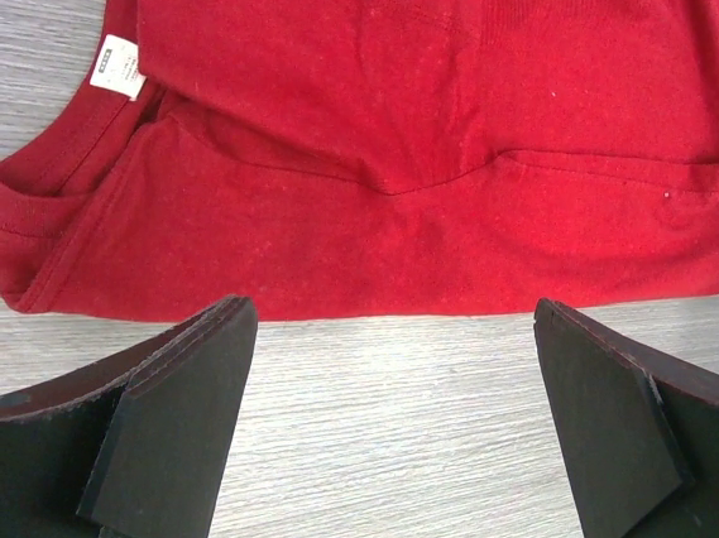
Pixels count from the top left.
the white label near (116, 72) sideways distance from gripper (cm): 12.9 left
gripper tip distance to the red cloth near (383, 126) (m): 0.161
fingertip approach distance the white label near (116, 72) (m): 0.128
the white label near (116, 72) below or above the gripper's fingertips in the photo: above
